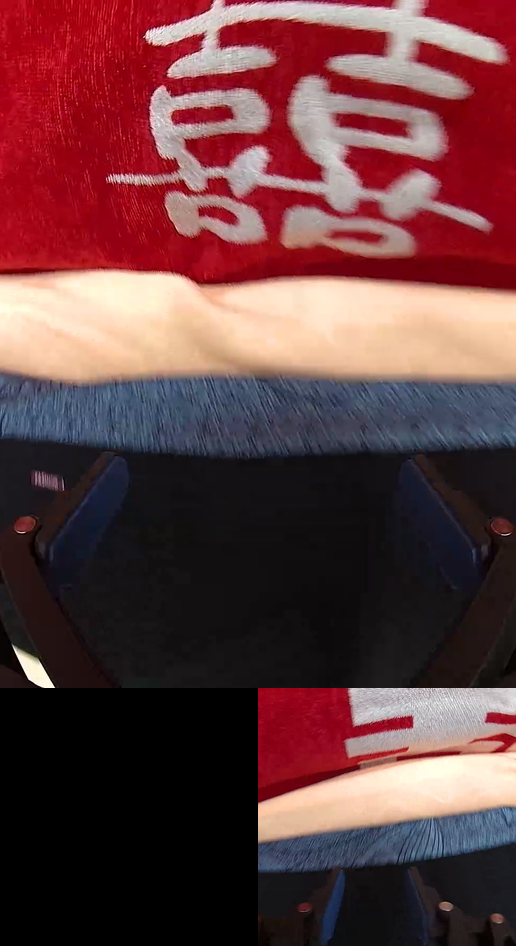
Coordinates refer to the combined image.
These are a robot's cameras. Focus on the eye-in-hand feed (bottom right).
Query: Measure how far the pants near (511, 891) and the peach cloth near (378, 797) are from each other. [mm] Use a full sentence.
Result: The segment joining the pants near (511, 891) and the peach cloth near (378, 797) has a length of 150mm.
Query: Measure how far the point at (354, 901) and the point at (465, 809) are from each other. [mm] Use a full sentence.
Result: The segment joining the point at (354, 901) and the point at (465, 809) has a length of 132mm.
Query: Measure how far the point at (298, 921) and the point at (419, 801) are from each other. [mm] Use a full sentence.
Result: The segment joining the point at (298, 921) and the point at (419, 801) has a length of 135mm.
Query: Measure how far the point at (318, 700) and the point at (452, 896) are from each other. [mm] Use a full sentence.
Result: The segment joining the point at (318, 700) and the point at (452, 896) has a length of 172mm.
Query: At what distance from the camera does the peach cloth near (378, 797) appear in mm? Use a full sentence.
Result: The distance from the camera to the peach cloth near (378, 797) comes out to 163mm.
